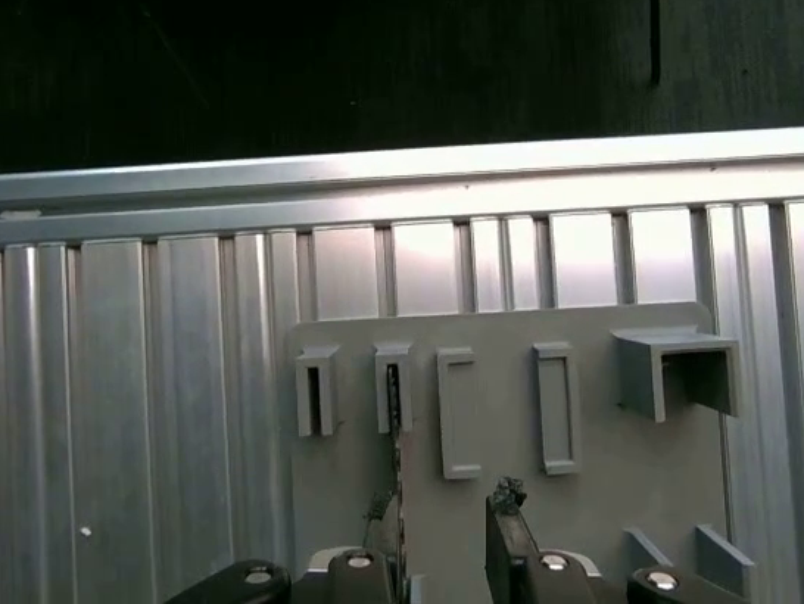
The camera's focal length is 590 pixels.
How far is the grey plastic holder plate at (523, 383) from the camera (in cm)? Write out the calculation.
Physical size ≈ 21.0 cm
Edges: (291, 467), (719, 445)
Apparent size = √((719 − 291)² + (467 − 445)²) = 429 px
Distance from the camera = focal length × physical size ÷ apparent size = 590 × 21.0 ÷ 429 = 28.9 cm
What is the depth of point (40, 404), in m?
0.292
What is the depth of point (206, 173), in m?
0.295
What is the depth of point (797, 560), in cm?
28.8
